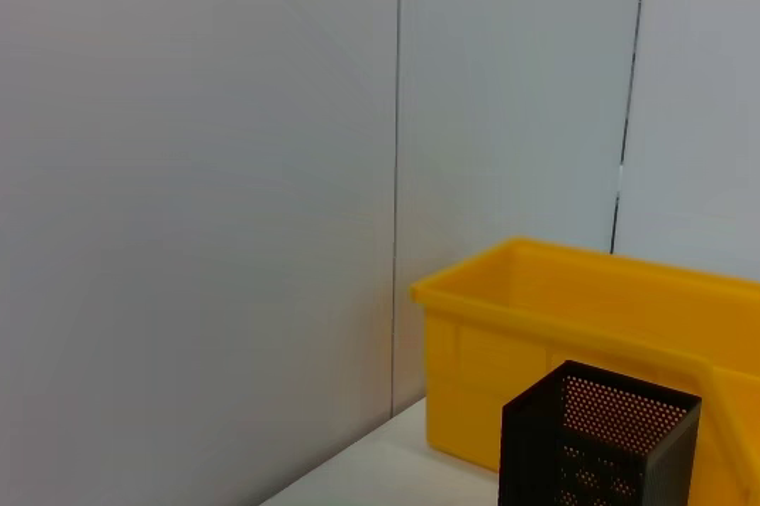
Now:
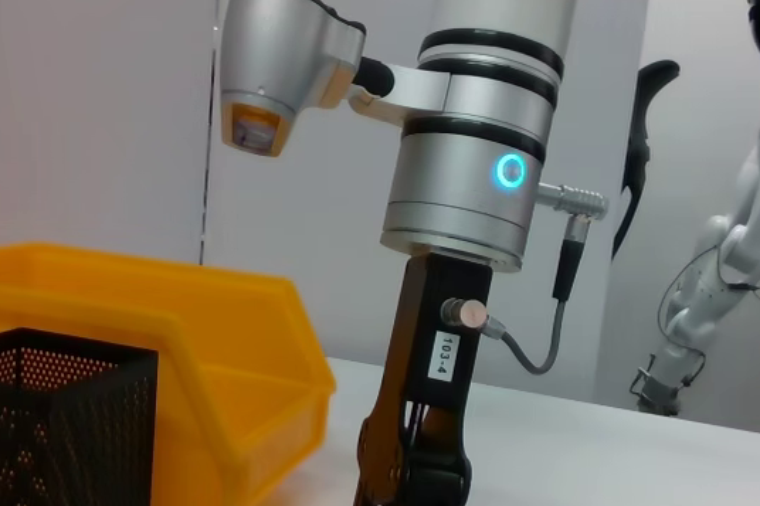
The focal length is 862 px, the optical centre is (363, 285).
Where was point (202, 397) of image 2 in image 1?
[729, 429]
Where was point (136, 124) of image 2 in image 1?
[559, 82]
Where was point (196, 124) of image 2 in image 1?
[619, 79]
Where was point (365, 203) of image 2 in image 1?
out of view
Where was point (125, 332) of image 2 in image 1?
[655, 366]
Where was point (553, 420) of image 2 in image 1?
out of view
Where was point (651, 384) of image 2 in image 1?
out of view
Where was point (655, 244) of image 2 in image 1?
out of view
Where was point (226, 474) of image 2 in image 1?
[747, 493]
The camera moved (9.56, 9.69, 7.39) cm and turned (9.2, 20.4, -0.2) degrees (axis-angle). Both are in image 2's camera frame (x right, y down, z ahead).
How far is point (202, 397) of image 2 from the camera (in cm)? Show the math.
In image 1: (729, 429)
Lens distortion: small
Corrected for the turn = (729, 429) rotated by (-9.2, -20.4, 0.2) degrees = (408, 561)
Shift in x = 408 - 202 = 206 px
Pixels from centre = 408 - 363 = 45 px
Depth = (focal length × move right - pixels from centre × move ahead) / shift = (862 × 9.56 - 45 × 7.39) / 206 = (8240.72 - 332.55) / 206 = 7908.17 / 206 = 38.4 cm
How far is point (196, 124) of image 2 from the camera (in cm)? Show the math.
In image 1: (619, 79)
Lens distortion: small
Corrected for the turn = (619, 79) rotated by (-9.2, -20.4, 0.2) degrees = (302, 228)
Shift in x = 302 - 196 = 106 px
Pixels from centre = 302 - 363 = -61 px
Depth = (focal length × move right - pixels from centre × move ahead) / shift = (862 × 9.56 - (-61) × 7.39) / 106 = (8240.72 - (-450.79)) / 106 = 8691.51 / 106 = 82.0 cm
